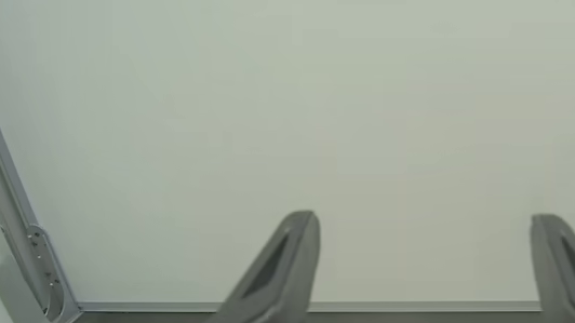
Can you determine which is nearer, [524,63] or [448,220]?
[524,63]

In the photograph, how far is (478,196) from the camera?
72.4 cm

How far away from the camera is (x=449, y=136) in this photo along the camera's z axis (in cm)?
70.9

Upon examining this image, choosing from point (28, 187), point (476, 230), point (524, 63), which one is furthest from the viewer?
point (28, 187)

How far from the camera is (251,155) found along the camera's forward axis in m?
0.818

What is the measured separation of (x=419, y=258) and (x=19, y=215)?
2.172 feet

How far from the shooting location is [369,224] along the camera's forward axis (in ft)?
2.613

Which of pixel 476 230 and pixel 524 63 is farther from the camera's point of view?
pixel 476 230

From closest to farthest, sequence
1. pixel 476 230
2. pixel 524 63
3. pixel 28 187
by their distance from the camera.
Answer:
pixel 524 63 → pixel 476 230 → pixel 28 187

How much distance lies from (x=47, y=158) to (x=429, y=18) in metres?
0.642

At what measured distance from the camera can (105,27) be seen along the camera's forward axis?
2.668 feet

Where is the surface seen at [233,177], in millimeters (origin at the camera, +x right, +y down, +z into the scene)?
(-77, 26, 841)

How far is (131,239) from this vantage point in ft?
3.110

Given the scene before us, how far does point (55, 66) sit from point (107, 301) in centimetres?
42.2

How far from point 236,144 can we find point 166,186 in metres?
0.145

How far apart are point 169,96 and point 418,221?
40.8 centimetres

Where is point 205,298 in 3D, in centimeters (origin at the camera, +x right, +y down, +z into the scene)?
(-13.5, 23.7, 94.8)

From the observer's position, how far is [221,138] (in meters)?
0.822

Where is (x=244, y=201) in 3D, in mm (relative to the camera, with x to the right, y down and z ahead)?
(-62, 63, 851)

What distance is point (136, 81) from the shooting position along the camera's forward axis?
2.727ft

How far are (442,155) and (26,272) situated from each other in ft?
2.300

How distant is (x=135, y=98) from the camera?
842mm

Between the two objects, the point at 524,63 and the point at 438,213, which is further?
the point at 438,213
